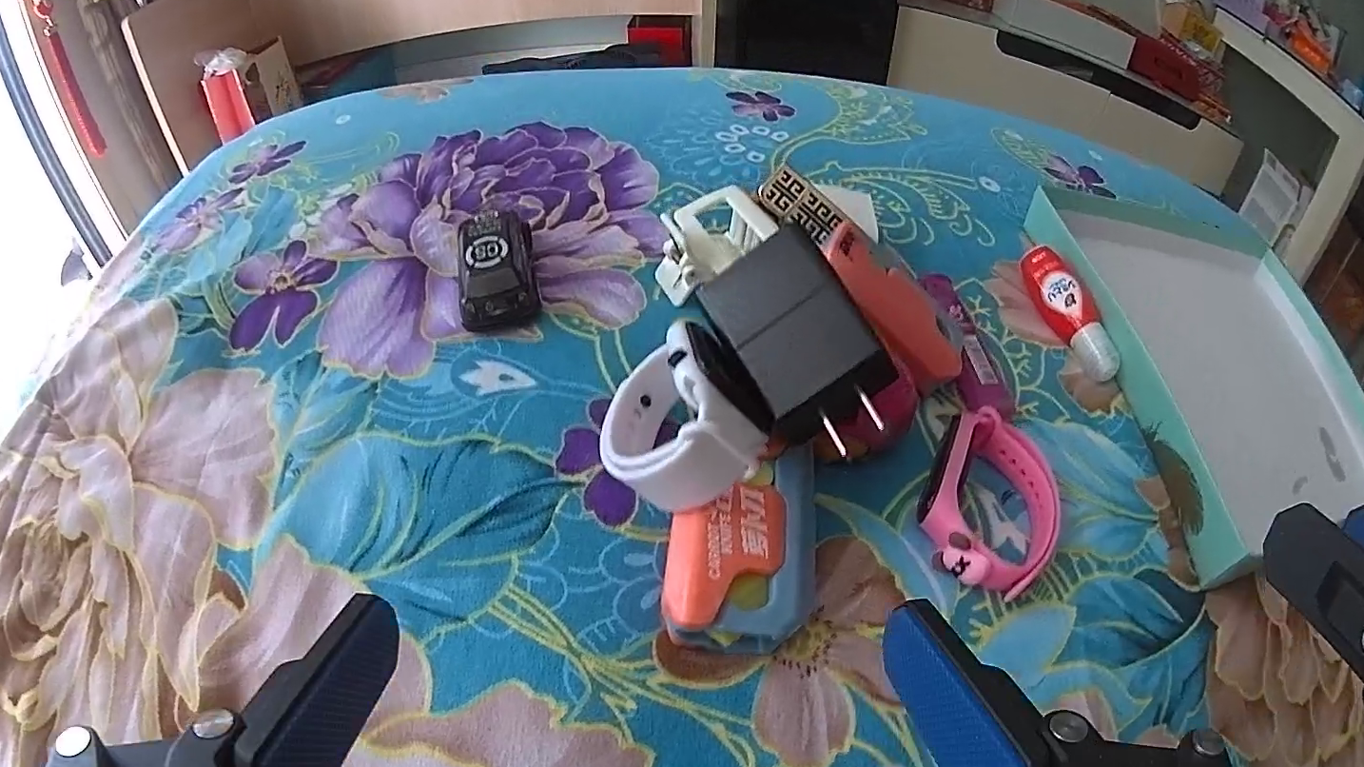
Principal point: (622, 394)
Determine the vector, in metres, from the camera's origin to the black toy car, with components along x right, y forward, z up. (-0.056, 0.224, 0.060)
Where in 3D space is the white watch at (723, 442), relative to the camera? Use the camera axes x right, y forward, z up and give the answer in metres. (0.022, 0.151, -0.003)
